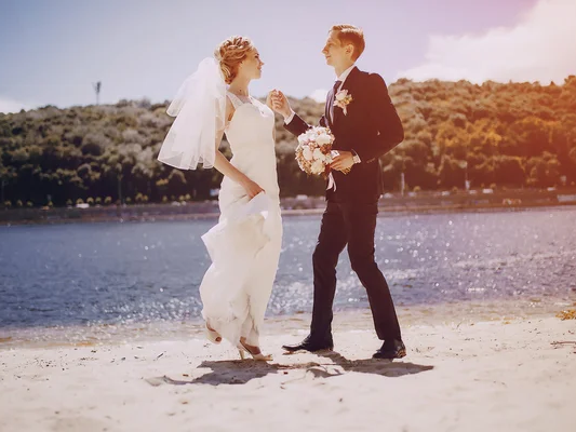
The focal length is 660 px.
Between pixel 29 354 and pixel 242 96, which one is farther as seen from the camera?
pixel 29 354

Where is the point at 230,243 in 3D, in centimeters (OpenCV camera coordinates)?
(-42, 20, 483)

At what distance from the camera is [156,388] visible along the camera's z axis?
407 cm

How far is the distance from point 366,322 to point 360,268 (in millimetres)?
5466

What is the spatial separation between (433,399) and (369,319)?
7164mm

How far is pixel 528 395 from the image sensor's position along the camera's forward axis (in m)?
3.51

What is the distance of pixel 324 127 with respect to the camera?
4.83 meters

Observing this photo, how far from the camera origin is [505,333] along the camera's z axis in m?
6.18

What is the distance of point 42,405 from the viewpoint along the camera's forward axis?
366 centimetres

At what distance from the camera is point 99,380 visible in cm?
428

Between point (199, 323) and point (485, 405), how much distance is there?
8254 mm

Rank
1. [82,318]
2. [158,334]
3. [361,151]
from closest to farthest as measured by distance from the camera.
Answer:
1. [361,151]
2. [158,334]
3. [82,318]

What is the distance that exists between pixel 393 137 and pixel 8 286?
66.3ft

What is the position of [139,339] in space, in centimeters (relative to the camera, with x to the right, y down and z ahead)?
(-224, 187, 988)

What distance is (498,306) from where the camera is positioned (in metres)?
11.6

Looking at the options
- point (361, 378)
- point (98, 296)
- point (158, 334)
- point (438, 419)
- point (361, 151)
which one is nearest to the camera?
point (438, 419)

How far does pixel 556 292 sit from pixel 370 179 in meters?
9.82

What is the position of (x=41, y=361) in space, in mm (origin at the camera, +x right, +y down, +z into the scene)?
(-2116, 1248, 5593)

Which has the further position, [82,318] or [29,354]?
[82,318]

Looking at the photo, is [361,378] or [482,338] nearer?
[361,378]

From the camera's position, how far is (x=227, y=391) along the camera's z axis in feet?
12.9

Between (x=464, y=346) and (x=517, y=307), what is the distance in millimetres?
6393

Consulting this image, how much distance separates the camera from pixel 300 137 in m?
4.90
